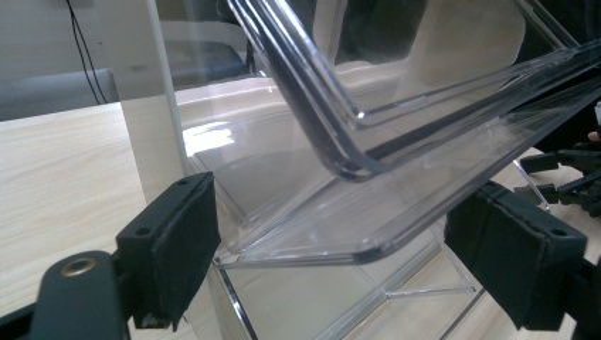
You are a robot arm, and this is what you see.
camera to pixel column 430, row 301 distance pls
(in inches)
The distance from the camera to pixel column 430, row 301 is 10.1 in.

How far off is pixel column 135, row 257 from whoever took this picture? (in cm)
The distance between the lens and pixel column 135, row 257 is 6.4 cm.

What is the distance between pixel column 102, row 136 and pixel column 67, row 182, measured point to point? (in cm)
Pixel column 102, row 136 and pixel column 67, row 182 sit about 8.0 cm from each other.

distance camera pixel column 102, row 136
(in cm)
The camera is separated from pixel column 102, row 136 by 36.0 cm.

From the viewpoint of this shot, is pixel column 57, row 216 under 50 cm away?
Yes

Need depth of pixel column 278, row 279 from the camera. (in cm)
The range from the camera to pixel column 278, row 279 is 25.2 cm.

